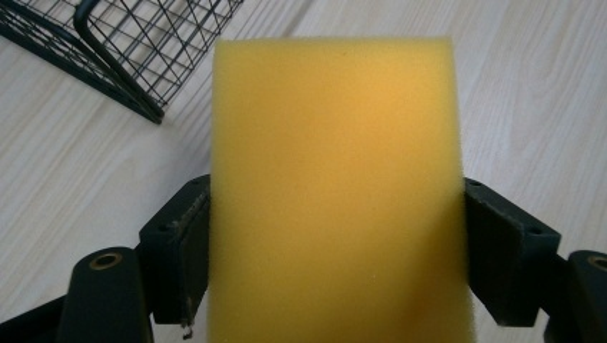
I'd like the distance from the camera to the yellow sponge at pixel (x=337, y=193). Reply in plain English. The z-distance from the camera to the yellow sponge at pixel (x=337, y=193) is 0.081 m.
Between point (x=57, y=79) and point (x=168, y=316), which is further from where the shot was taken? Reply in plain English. Between point (x=168, y=316) and point (x=57, y=79), the object deeper in the scene is point (x=57, y=79).
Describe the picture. A black gripper holds a yellow sponge above a pale wood-grain surface, with part of a black wire mesh basket at the top left.
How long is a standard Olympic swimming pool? An Olympic swimming pool is 50 metres long.
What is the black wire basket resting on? A pale wood-grain surface
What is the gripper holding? A yellow sponge
